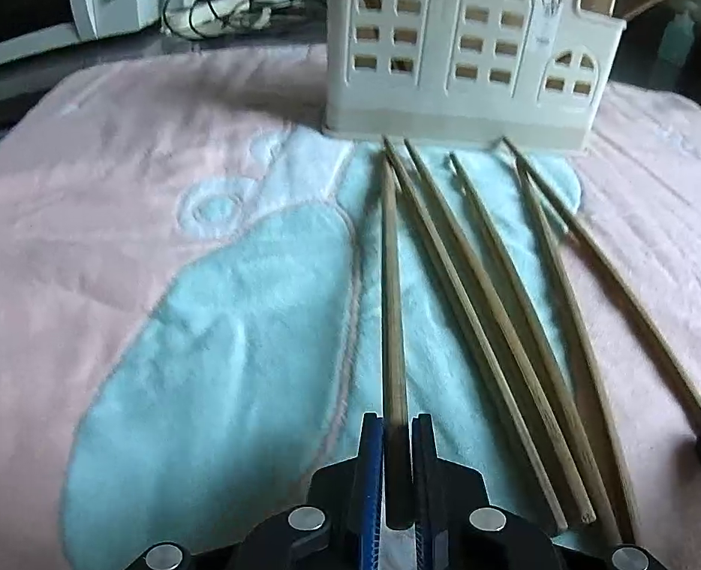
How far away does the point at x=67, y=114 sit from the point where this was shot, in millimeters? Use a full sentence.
The point at x=67, y=114 has a depth from the camera of 342 mm.
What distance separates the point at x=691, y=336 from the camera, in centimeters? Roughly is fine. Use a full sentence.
The z-distance from the camera to the point at x=691, y=336 is 18 cm.
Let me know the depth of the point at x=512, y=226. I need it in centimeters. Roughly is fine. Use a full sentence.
In camera coordinates, the point at x=512, y=226 has a depth of 23 cm.
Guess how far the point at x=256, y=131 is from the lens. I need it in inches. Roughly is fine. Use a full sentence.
The distance between the lens and the point at x=256, y=131 is 12 in.
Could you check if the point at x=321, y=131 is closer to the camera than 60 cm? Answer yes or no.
yes
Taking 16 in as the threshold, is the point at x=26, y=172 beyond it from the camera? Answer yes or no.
no
